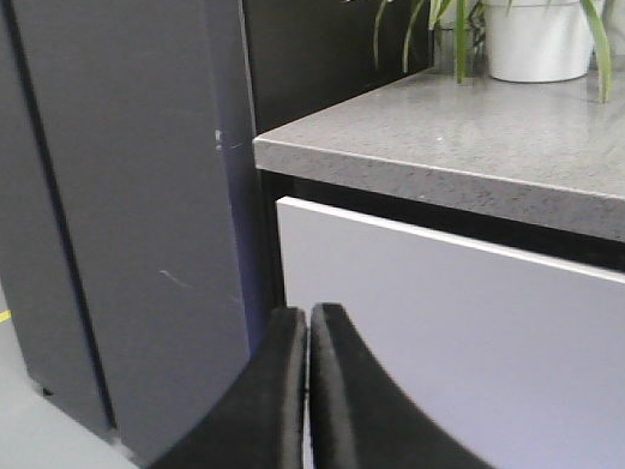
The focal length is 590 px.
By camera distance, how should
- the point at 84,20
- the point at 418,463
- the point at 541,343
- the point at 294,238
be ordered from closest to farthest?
the point at 418,463
the point at 541,343
the point at 294,238
the point at 84,20

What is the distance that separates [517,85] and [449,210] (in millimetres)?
363

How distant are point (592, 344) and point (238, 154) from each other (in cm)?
47.6

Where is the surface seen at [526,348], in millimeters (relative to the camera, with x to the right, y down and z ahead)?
(203, 108, 576)

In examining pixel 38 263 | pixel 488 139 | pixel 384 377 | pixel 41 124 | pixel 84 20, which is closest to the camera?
pixel 384 377

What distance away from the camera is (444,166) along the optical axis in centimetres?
57.6

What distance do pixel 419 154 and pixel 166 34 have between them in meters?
0.373

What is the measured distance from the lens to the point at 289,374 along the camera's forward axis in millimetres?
91

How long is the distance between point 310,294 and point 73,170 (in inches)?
21.34

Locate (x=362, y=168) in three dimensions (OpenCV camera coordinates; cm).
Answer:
(5.3, -7.0, 62.8)

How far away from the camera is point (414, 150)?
0.625 meters

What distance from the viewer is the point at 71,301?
1.228 metres

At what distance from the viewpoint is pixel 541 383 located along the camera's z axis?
1.906ft

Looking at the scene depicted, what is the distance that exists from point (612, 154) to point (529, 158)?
76 millimetres

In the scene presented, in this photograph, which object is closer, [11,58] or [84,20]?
[84,20]

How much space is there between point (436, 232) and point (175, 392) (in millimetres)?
674

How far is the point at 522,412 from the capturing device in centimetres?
60.7

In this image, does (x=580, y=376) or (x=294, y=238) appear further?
(x=294, y=238)

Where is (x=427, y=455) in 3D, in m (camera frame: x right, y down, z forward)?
(0.013, 0.026, 0.072)

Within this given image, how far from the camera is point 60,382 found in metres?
1.429

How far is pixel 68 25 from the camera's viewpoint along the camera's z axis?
0.885 m

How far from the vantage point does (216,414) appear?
0.080 metres

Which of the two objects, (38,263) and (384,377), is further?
(38,263)
